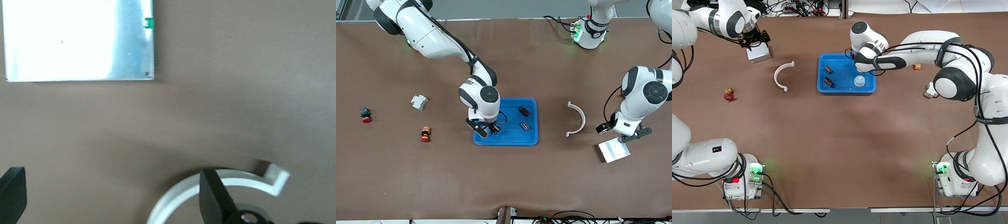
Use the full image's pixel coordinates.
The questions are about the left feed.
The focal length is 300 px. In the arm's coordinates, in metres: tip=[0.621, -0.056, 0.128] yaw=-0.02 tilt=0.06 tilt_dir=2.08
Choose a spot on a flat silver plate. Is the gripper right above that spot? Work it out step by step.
Flat silver plate: at (75, 23)
Going straight down, the gripper lands at: (125, 129)
Error right in the picture ~ -0.037 m
Error up in the picture ~ 0.101 m
Picture right, in the arm's axes = (cos(yaw), sin(yaw)) = (cos(-0.02), sin(-0.02)) = (1.000, -0.020)
Picture up, in the arm's axes = (-sin(yaw), cos(yaw)) = (0.020, 1.000)
Move = error right * picture right + error up * picture up = -0.037 * (1.000, -0.020) + 0.101 * (0.020, 1.000) = (-0.035, 0.102) m
Target = tip + move = (0.621, -0.056) + (-0.035, 0.102) = (0.586, 0.046) m
Distance to move = sqrt((-0.035)**2 + 0.102**2) = 0.108 m
Lined up (within 0.02 m)? 0.108 >= 0.02, so no
